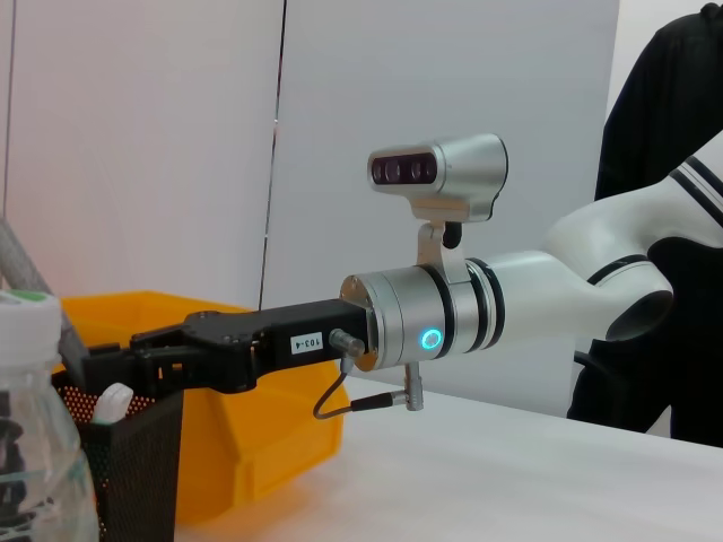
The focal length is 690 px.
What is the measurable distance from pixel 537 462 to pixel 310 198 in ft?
1.446

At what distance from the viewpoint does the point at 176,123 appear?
0.717 metres

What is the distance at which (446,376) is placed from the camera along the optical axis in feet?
2.780

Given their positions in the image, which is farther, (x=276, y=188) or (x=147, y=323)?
(x=276, y=188)

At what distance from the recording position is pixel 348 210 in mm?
878

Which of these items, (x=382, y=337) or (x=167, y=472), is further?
(x=382, y=337)

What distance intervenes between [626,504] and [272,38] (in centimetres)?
66.1

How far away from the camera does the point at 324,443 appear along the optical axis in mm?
494

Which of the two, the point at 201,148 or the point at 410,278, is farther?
the point at 201,148

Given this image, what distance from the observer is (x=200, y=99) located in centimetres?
75.0

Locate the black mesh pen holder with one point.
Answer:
(130, 464)

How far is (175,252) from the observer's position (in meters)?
0.743

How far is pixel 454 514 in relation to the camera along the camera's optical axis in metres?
0.500

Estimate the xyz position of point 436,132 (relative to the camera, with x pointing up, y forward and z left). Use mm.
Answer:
(172, 840, -101)

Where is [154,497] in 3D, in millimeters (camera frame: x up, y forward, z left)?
(-112, 346, 100)

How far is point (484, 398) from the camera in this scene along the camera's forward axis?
83.6 cm

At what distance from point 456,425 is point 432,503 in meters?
0.201

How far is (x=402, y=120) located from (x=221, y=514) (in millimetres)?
563
